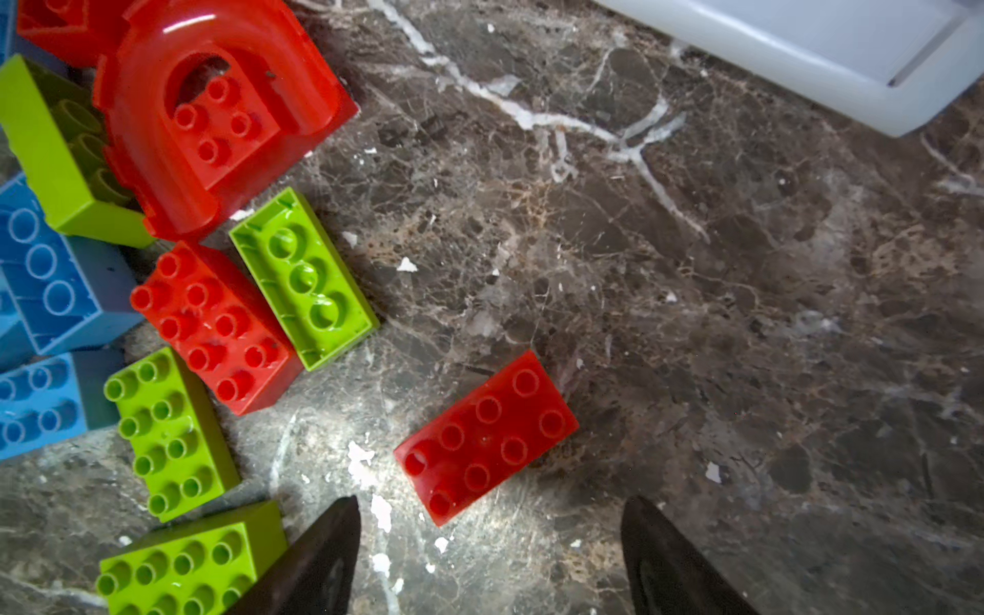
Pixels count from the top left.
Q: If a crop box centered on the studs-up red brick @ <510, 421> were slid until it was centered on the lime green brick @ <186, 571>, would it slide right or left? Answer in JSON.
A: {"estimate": "left"}
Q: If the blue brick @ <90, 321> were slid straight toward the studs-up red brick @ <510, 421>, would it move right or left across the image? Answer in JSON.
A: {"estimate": "right"}
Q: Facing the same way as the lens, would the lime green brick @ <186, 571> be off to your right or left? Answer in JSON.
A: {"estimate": "left"}
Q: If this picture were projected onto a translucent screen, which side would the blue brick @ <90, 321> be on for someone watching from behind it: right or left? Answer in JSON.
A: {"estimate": "right"}
